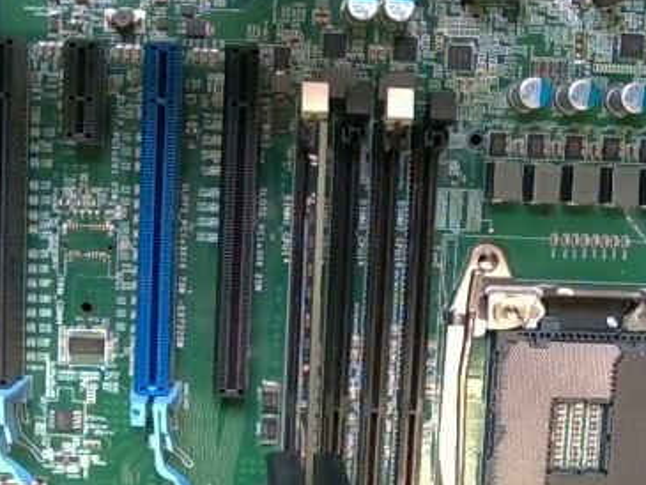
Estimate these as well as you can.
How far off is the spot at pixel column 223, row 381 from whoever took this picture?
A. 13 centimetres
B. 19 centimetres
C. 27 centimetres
B
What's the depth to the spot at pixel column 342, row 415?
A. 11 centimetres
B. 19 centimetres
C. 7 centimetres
B
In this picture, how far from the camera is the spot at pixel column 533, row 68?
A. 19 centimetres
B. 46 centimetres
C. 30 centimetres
A
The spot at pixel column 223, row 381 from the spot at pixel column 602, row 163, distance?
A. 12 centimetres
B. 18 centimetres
A
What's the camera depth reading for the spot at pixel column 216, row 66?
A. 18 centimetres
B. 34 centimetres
A
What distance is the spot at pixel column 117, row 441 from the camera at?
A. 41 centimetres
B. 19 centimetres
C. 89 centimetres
B
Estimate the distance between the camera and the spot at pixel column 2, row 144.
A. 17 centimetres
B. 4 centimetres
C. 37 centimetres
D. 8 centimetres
A
